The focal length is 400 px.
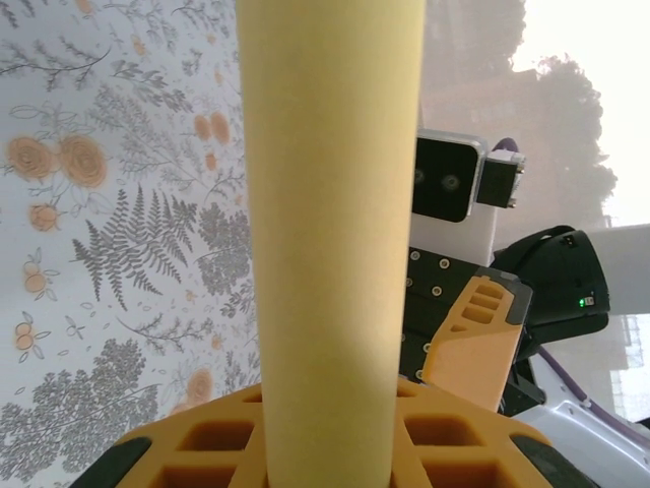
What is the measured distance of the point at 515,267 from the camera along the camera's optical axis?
26.1 cm

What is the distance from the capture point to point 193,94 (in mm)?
447

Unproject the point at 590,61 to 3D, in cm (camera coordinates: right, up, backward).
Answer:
(50.3, 34.0, -73.7)

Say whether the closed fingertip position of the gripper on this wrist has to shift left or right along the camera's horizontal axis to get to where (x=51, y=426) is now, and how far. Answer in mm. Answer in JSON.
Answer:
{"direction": "left", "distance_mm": 175}

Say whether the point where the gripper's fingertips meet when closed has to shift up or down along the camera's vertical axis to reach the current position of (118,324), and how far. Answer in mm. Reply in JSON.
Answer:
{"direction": "down", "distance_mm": 29}

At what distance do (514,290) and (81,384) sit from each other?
0.932 ft

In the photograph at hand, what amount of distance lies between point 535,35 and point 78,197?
2.668ft

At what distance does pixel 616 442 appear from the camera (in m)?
0.33

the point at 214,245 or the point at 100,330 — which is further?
the point at 214,245

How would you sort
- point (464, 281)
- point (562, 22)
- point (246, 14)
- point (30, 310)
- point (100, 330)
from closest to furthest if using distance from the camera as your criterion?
point (246, 14), point (464, 281), point (30, 310), point (100, 330), point (562, 22)

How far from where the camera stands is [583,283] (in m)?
0.24

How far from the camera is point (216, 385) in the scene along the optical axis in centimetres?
42.6

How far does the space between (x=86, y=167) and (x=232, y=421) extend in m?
0.30

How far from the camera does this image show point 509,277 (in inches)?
7.43

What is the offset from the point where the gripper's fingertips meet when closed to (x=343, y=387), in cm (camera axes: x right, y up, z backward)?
(0.1, 1.6, 4.2)

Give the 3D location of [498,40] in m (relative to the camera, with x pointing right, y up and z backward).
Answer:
(0.334, 0.384, -0.747)

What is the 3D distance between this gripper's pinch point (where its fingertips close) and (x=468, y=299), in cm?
9.1

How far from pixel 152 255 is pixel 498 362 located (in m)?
0.31

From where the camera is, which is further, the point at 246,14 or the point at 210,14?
the point at 210,14

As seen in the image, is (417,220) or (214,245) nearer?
(417,220)

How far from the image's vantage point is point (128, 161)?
0.34 m

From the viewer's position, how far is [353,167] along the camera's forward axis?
1.80 inches

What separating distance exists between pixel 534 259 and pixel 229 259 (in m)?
0.33

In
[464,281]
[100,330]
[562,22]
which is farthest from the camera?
[562,22]

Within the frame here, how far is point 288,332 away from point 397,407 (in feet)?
0.11

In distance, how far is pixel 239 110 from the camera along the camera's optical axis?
54.6 cm

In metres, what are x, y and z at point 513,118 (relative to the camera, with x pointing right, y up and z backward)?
(0.376, 0.245, -0.775)
